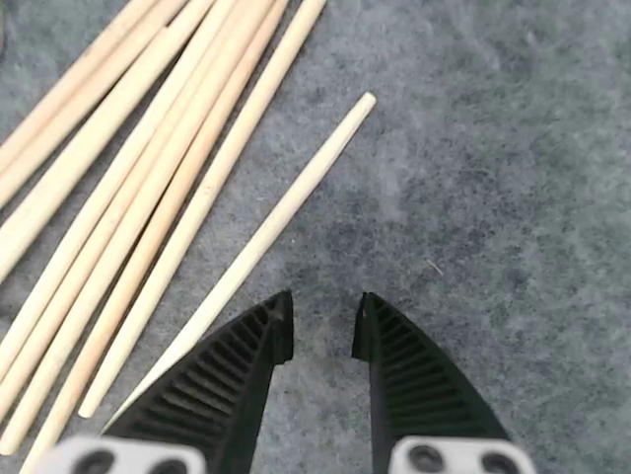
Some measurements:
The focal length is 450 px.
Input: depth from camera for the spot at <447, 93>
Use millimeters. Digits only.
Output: 125
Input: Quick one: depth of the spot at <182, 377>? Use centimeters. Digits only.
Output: 9.5
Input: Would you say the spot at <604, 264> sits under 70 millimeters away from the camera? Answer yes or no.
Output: No
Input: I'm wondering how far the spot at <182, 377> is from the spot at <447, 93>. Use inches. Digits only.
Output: 3.9
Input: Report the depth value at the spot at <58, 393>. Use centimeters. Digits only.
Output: 13.4
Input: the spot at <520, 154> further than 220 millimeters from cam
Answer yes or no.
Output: No
